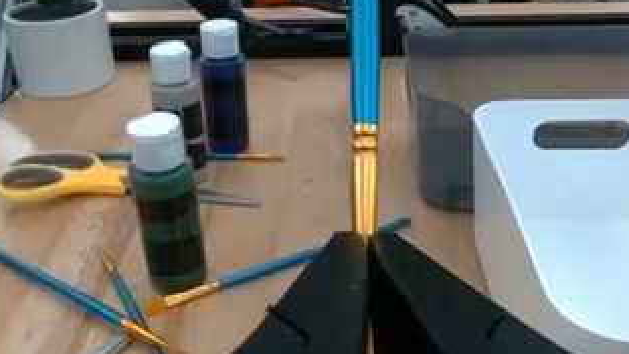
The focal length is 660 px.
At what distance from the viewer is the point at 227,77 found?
0.474 meters

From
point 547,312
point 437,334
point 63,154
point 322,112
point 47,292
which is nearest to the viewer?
point 437,334

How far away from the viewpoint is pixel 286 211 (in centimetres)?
43.5

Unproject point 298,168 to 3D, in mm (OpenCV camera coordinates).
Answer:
(-12, -7, 485)

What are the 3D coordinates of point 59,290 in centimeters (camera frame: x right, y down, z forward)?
(-14.3, 6.3, 36.5)

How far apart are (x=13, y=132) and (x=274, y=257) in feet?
0.957

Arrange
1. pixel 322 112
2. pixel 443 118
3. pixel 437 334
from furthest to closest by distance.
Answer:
pixel 322 112 → pixel 443 118 → pixel 437 334

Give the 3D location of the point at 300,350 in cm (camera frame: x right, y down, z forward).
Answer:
(-0.1, 1.7, 6.6)

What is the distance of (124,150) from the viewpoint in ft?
1.692

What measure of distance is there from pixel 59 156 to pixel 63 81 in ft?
0.486

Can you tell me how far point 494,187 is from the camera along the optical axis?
322 mm

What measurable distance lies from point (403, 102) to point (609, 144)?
219 millimetres

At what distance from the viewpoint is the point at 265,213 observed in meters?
0.435

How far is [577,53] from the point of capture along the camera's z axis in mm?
502

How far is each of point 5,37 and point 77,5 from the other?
7.5 centimetres

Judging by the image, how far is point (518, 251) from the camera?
0.924 ft

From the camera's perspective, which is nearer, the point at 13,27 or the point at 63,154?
the point at 63,154

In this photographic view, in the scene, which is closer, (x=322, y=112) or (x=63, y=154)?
(x=63, y=154)

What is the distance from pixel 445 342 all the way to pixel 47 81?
0.603m

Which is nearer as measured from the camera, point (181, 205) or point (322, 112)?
point (181, 205)

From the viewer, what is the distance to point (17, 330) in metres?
0.342

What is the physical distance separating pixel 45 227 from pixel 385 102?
306 millimetres

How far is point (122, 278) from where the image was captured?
1.242 feet
